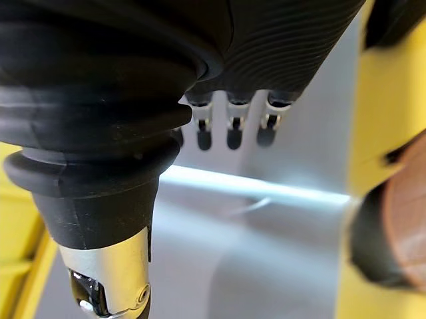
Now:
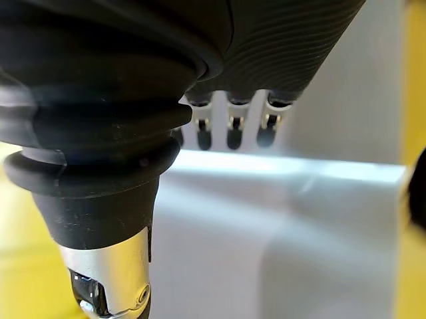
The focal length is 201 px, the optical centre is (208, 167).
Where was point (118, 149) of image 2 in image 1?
on the gripper
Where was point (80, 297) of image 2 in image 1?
on the gripper
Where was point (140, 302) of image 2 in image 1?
on the gripper
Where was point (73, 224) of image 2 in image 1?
on the gripper
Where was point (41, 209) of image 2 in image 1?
on the gripper
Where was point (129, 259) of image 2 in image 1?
on the gripper
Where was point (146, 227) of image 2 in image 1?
on the gripper
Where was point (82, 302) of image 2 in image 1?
on the gripper
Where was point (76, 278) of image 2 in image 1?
on the gripper
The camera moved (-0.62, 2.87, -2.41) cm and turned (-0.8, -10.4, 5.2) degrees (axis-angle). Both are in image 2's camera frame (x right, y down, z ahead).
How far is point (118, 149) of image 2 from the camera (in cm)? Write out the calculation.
Match in image 1: it moves with the camera, so can't triangulate
Depth by eye ≈ 5.7 cm
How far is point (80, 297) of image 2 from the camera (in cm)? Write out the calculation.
Match in image 1: it moves with the camera, so can't triangulate
Depth by eye ≈ 8.1 cm
